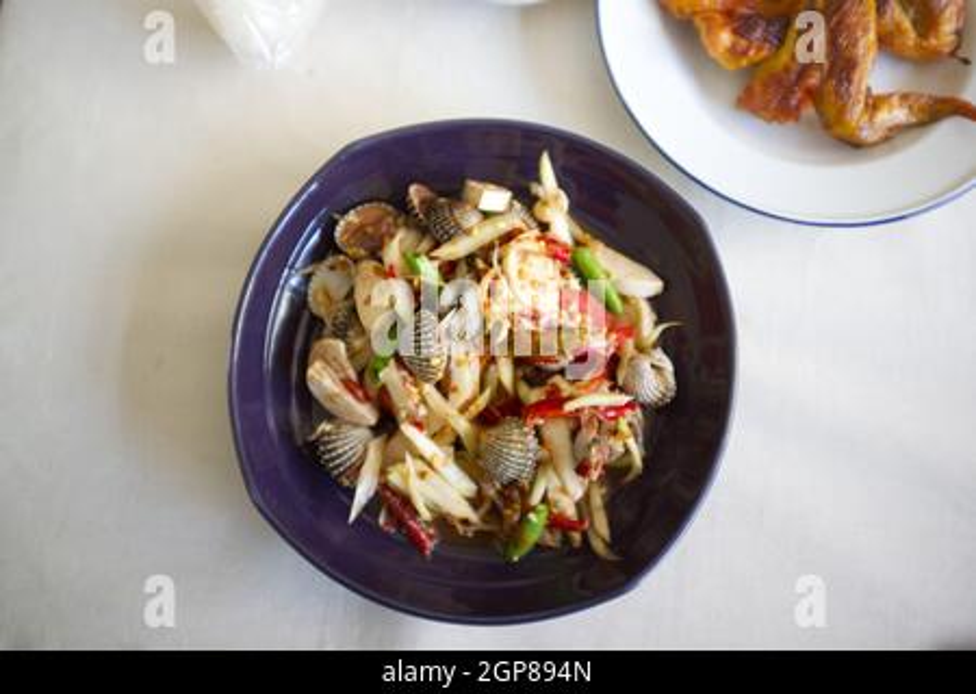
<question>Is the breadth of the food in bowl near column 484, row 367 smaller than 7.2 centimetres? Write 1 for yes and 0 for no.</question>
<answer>0</answer>
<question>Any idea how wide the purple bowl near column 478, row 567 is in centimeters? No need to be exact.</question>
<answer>23 centimetres</answer>
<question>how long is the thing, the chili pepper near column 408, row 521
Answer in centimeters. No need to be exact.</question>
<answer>4 centimetres</answer>
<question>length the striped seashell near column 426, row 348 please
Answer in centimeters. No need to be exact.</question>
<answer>3 centimetres</answer>
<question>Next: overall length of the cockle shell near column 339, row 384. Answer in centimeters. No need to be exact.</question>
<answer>4 centimetres</answer>
